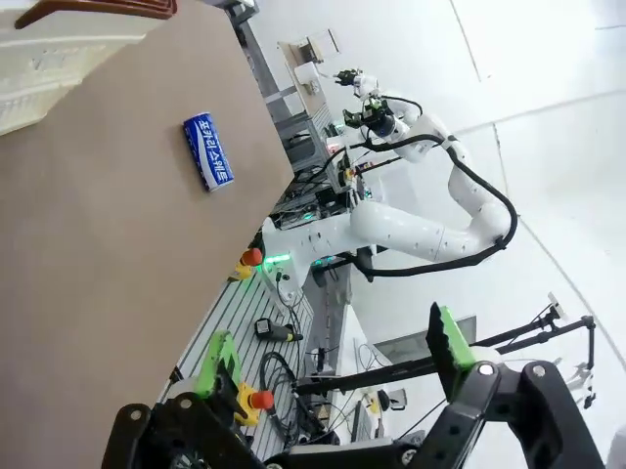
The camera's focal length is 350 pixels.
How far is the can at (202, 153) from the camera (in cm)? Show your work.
Real size ≈ 5.3 cm
Endpoints: (192, 157), (221, 146)
Apparent size = √((221 - 192)² + (157 - 146)²) = 31 px
Distance from the camera = focal length × real size / apparent size = 350 × 5.3 / 31 = 59.8 cm
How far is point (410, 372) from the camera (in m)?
0.734
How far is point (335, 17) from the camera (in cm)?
366.1
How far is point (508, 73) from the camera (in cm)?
368.6
